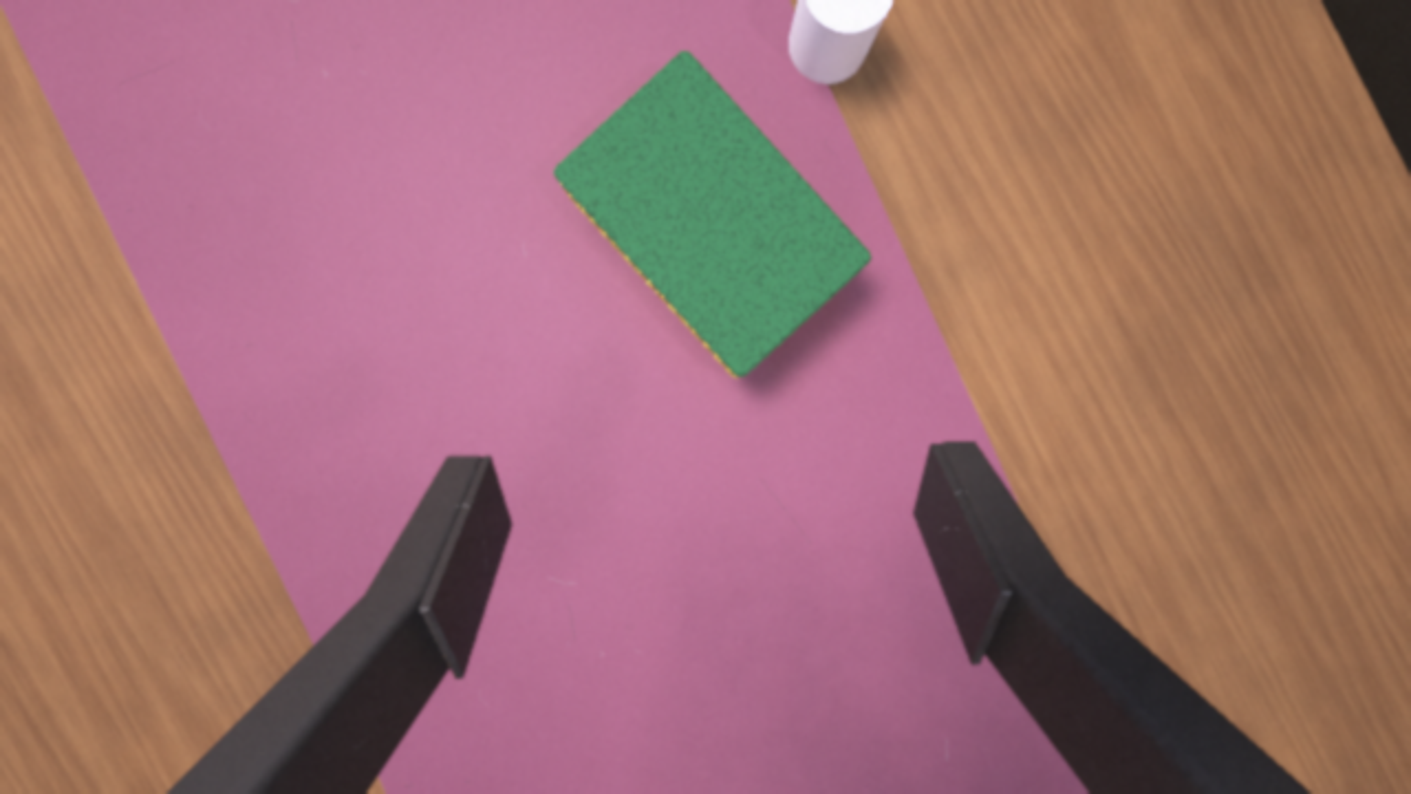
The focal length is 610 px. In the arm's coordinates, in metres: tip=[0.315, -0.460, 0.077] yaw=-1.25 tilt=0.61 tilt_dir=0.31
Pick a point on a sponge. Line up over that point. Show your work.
Sponge: at (711, 215)
Spot straight below the gripper: (705, 426)
Gap right in the image: about 0.004 m
Gap up in the image: about 0.075 m
Image right, in the arm's axes = (cos(yaw), sin(yaw)) = (cos(-1.25), sin(-1.25)) = (0.315, -0.949)
Image up, in the arm's axes = (-sin(yaw), cos(yaw)) = (0.949, 0.315)
Move = gap right * image right + gap up * image up = 0.004 * (0.315, -0.949) + 0.075 * (0.949, 0.315) = (0.072, 0.020) m
Goal = tip + move = (0.315, -0.460) + (0.072, 0.020) = (0.387, -0.440) m
Length of the move = sqrt(0.072^2 + 0.020^2) = 0.075 m
Lined up to begin with (within 0.02 m)? 0.075 >= 0.02, so no
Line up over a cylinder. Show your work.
Cylinder: at (834, 36)
Spot straight below the gripper: (705, 426)
Gap right in the image: about 0.047 m
Gap up in the image: about 0.133 m
Image right, in the arm's axes = (cos(yaw), sin(yaw)) = (cos(-1.25), sin(-1.25)) = (0.315, -0.949)
Image up, in the arm's axes = (-sin(yaw), cos(yaw)) = (0.949, 0.315)
Move = gap right * image right + gap up * image up = 0.047 * (0.315, -0.949) + 0.133 * (0.949, 0.315) = (0.141, -0.003) m
Goal = tip + move = (0.315, -0.460) + (0.141, -0.003) = (0.456, -0.463) m
Length of the move = sqrt(0.141^2 + (-0.003)^2) = 0.141 m
Lined up to begin with (within 0.02 m)? 0.141 >= 0.02, so no
